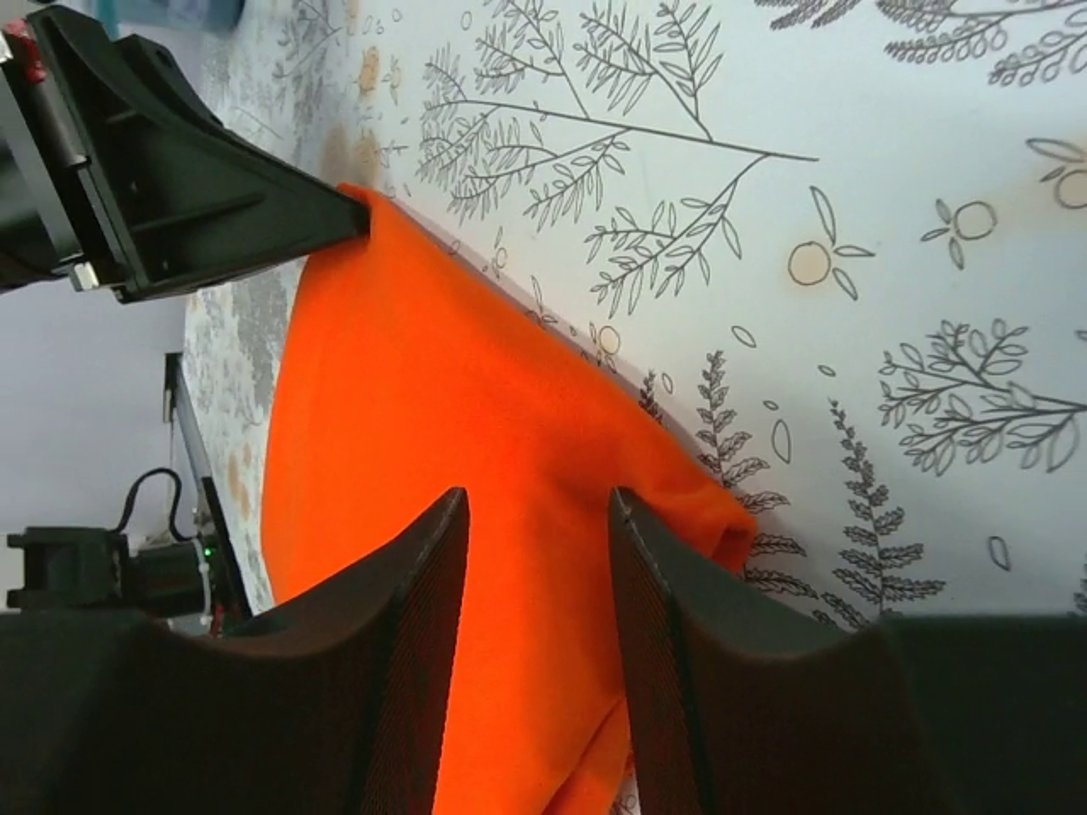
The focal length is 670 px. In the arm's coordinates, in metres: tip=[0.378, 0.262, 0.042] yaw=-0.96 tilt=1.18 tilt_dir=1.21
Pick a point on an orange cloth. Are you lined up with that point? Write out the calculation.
Orange cloth: at (425, 389)
Going straight down, the gripper lands at: (586, 496)
Gap right in the image ≈ -0.072 m
Gap up in the image ≈ 0.027 m
Image right, in the arm's axes = (cos(yaw), sin(yaw)) = (cos(-0.96), sin(-0.96)) = (0.574, -0.819)
Image up, in the arm's axes = (-sin(yaw), cos(yaw)) = (0.819, 0.574)
Move = gap right × image right + gap up × image up = -0.072 × (0.574, -0.819) + 0.027 × (0.819, 0.574) = (-0.019, 0.074) m
Goal = tip + move = (0.378, 0.262) + (-0.019, 0.074) = (0.359, 0.336) m
Distance to move = √((-0.019)² + 0.074²) = 0.076 m
Lined up (within 0.02 m)? 0.076 ≥ 0.02, so no
